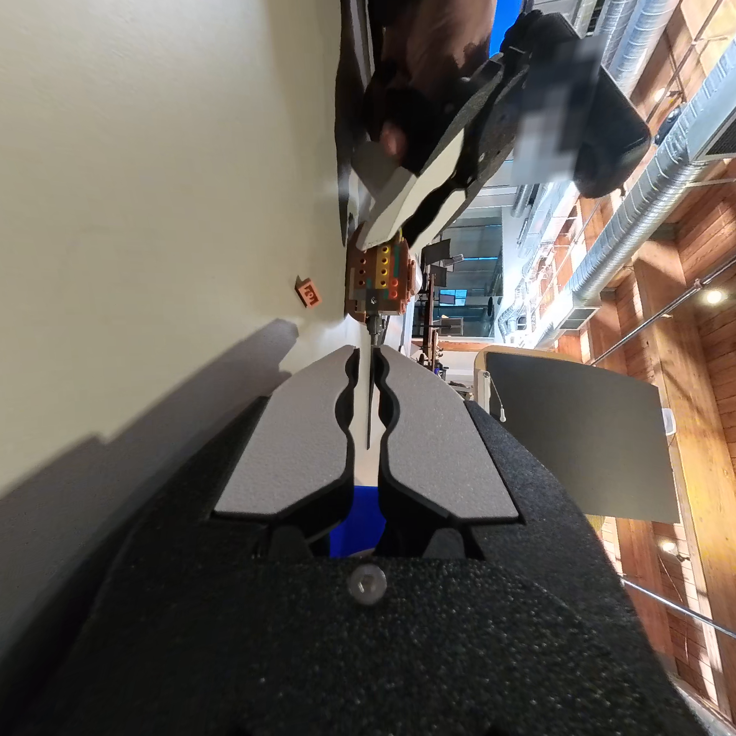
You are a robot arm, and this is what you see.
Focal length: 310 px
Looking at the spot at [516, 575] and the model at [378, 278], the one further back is the model at [378, 278].
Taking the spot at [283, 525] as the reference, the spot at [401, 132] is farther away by 131 millimetres.
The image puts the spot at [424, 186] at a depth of 202 millimetres.
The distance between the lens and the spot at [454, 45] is 193 millimetres.
